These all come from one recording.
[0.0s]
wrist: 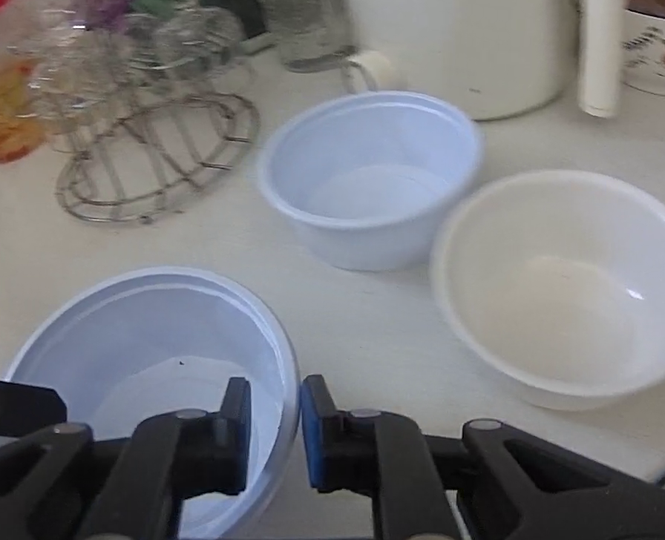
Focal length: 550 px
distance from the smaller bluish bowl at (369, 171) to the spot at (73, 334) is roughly 21.4 cm
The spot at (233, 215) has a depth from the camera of 34.0 cm.
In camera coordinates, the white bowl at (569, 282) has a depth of 25.3 cm.
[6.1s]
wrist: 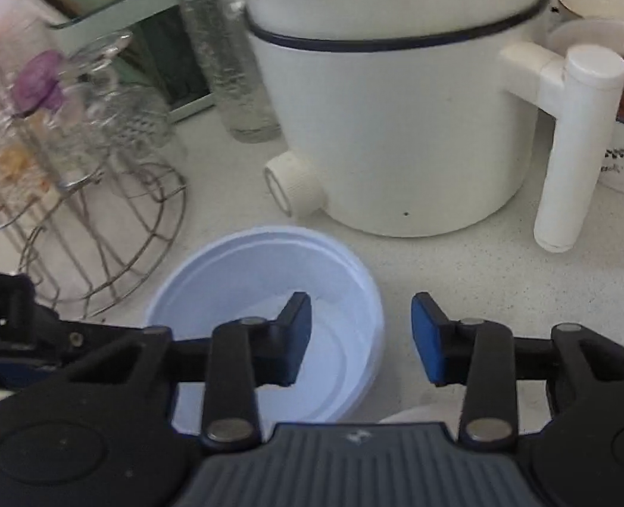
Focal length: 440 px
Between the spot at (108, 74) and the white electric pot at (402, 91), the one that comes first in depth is the white electric pot at (402, 91).
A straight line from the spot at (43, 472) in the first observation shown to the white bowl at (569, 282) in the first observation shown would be 24.5 cm long.
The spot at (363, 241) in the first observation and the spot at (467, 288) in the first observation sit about 5.5 cm from each other.
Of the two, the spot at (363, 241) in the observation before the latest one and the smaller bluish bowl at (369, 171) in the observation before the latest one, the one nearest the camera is the spot at (363, 241) in the observation before the latest one.
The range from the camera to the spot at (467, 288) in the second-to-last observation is 23.3 cm.
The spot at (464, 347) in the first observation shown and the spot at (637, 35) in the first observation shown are 24.5 cm apart.
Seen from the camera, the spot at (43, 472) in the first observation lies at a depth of 6.7 cm.
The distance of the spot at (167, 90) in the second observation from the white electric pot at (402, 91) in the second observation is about 28.3 cm.
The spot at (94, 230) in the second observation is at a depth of 33.0 cm.
